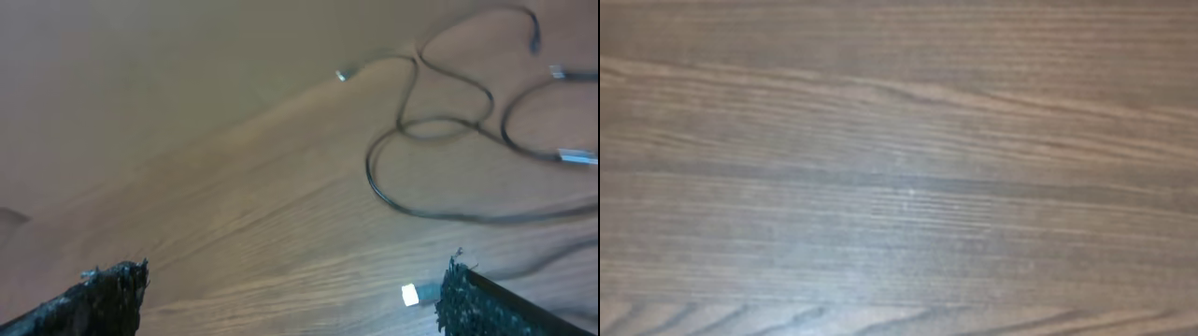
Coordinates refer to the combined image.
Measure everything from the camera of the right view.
The z-distance from the camera to pixel <733, 204> is 38.3cm.
Looking through the camera, pixel <1148, 32> is about 52.6cm away.
The range from the camera to pixel <900, 278> is 39.5cm.
Looking through the camera, pixel <1189, 295> is about 44.9cm away.
